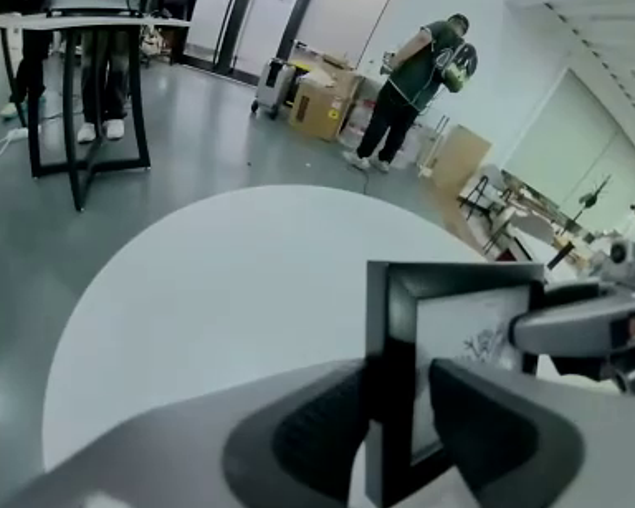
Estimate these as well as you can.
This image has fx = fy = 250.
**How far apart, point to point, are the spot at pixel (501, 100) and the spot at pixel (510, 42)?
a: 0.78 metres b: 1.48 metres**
a

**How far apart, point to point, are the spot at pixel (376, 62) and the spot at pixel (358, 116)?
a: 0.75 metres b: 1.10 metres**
a

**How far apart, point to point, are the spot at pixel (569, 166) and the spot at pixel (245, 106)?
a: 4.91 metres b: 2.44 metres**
a

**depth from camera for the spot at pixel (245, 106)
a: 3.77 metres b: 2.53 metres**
b

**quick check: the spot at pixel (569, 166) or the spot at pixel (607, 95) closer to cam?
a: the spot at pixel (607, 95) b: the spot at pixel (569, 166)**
a

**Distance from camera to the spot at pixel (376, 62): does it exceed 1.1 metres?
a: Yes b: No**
a

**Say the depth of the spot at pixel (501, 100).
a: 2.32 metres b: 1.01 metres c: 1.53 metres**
a

